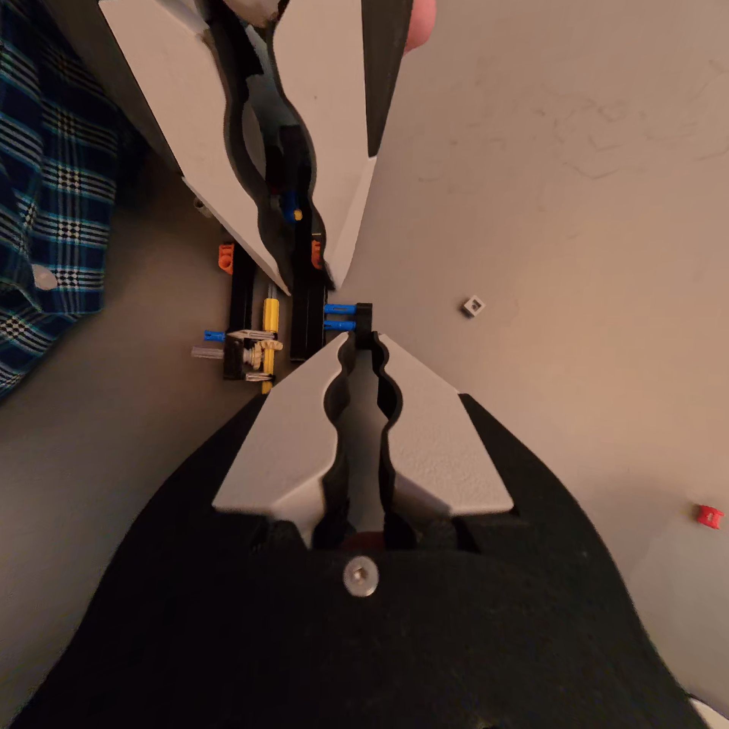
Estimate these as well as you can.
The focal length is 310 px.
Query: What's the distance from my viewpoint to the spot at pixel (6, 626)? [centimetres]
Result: It's 14.4cm away.
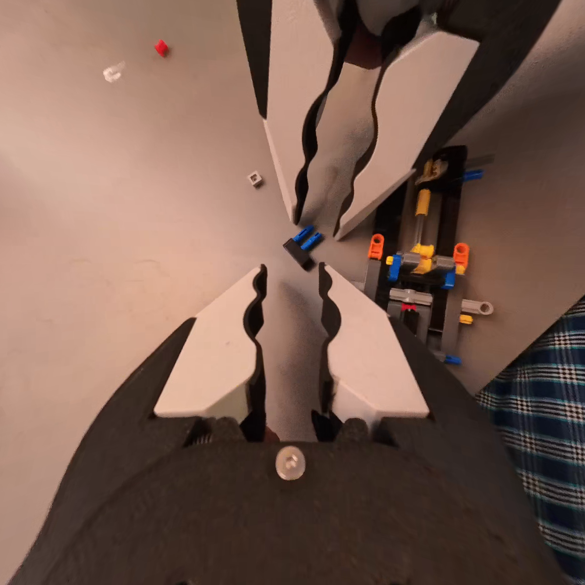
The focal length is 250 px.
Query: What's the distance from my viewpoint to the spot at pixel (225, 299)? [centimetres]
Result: It's 10.3cm away.
